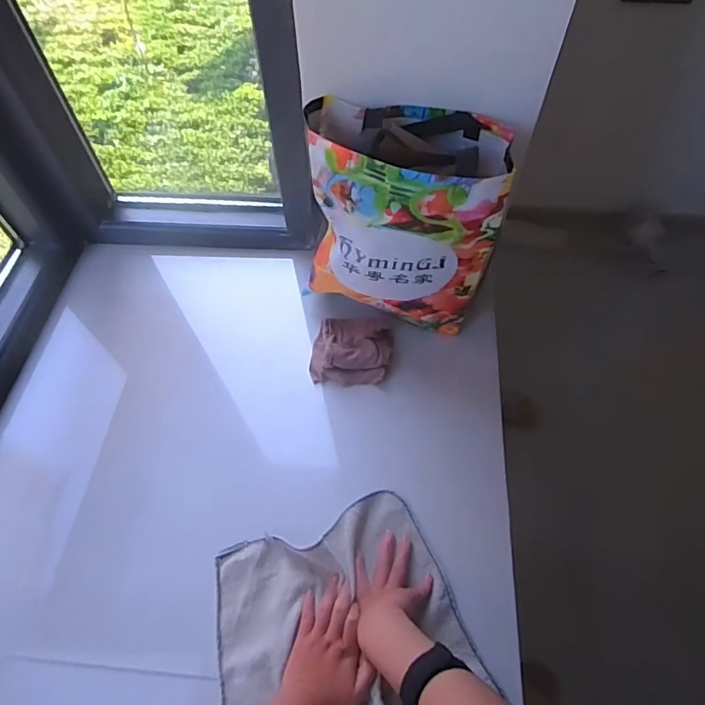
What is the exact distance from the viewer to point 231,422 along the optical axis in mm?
1616

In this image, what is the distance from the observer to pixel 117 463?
1.319 metres

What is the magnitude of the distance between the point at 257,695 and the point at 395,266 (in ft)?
1.811

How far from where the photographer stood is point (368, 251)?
2.214ft

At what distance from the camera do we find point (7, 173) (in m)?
0.825

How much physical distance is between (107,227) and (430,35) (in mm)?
685

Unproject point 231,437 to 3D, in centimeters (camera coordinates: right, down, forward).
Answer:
(-39.3, 27.5, 159.4)

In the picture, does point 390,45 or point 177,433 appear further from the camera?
point 177,433

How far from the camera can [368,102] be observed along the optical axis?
665mm

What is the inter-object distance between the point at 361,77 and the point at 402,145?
105 mm

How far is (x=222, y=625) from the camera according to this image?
60.9cm

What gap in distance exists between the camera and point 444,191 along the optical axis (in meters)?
0.584

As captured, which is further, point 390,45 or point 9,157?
point 9,157

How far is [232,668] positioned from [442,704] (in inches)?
10.99

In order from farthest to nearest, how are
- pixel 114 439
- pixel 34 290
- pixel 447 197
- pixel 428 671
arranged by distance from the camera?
1. pixel 114 439
2. pixel 34 290
3. pixel 447 197
4. pixel 428 671

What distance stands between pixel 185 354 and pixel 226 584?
0.950 meters

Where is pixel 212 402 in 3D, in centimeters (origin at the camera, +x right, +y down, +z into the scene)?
(-44.6, 16.1, 156.4)

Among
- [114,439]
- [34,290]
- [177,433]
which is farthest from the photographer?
[177,433]

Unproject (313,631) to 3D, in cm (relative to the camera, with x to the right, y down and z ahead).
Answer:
(-4.7, 33.4, 58.7)

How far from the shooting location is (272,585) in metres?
0.632

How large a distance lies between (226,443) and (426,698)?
1239mm

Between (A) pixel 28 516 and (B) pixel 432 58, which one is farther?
(A) pixel 28 516

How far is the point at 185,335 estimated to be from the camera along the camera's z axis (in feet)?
4.757
